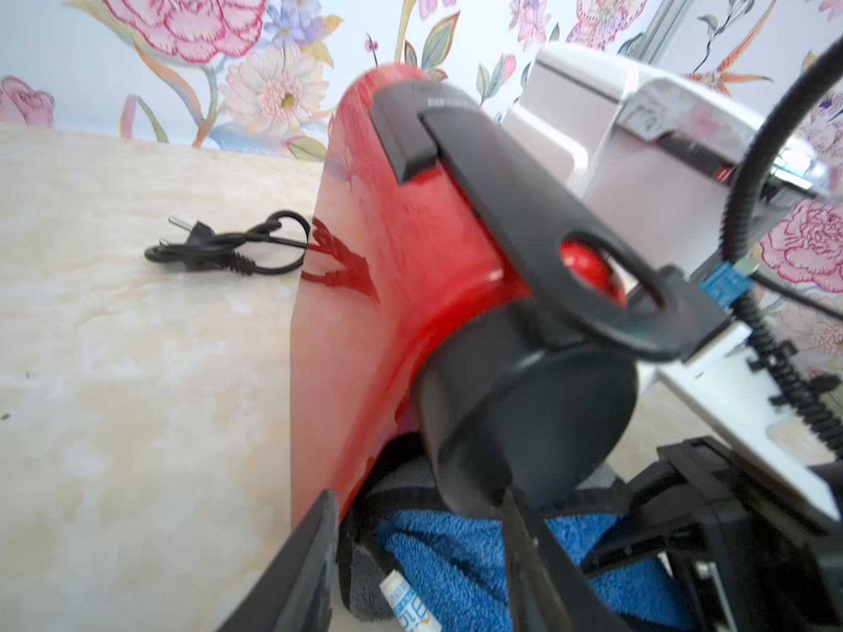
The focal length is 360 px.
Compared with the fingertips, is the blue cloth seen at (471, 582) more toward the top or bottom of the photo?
The blue cloth seen at (471, 582) is nearer the bottom of the photo than the fingertips.

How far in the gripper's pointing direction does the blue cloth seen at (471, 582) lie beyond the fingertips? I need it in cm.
1.6 centimetres more.

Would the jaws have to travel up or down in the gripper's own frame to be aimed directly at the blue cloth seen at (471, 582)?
Move the gripper down.

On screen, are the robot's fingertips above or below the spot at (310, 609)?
The robot's fingertips appear above the spot at (310, 609) in the picture.

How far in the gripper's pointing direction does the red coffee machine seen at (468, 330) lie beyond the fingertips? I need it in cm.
1.4 centimetres more.

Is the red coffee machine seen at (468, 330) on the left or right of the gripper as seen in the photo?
I'd say right.

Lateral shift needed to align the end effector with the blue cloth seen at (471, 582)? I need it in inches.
0.7 inches right or so.

